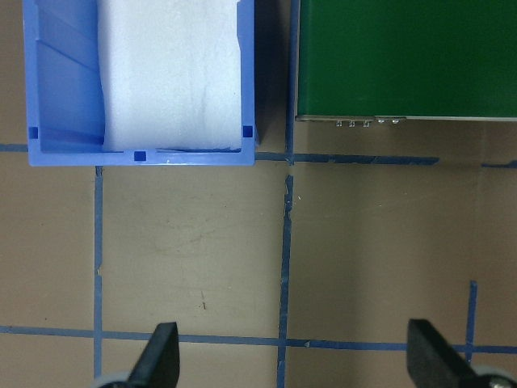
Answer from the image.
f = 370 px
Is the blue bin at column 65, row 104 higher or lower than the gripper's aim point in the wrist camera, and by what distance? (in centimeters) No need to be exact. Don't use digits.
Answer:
up by twelve centimetres
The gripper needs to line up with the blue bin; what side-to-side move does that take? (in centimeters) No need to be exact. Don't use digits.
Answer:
left by twenty-one centimetres
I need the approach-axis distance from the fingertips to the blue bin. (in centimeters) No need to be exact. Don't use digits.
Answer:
twenty-two centimetres
